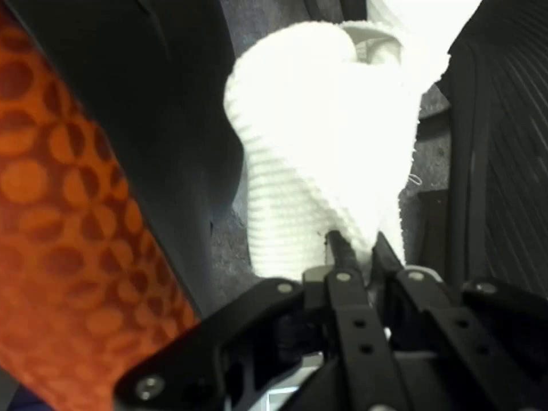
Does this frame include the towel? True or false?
true
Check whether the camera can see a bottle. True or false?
false
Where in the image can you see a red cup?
no red cup in view
